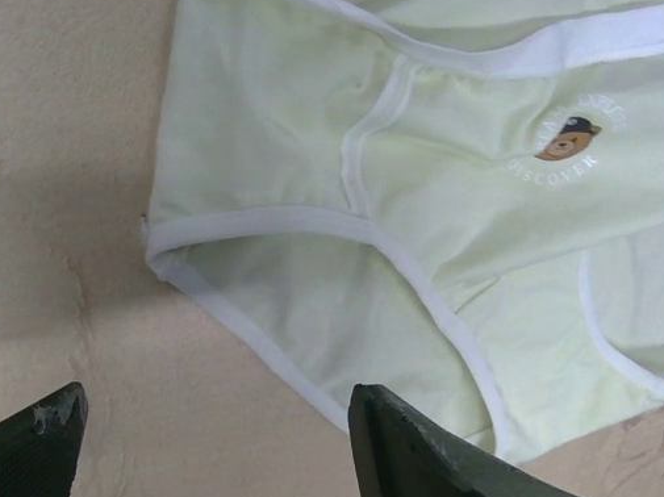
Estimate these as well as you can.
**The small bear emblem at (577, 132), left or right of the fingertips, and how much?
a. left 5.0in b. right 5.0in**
b

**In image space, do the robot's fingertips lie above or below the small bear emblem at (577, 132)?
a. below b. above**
a

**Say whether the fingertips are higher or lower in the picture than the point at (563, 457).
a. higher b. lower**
a

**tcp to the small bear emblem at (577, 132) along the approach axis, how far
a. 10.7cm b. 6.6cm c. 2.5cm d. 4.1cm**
a

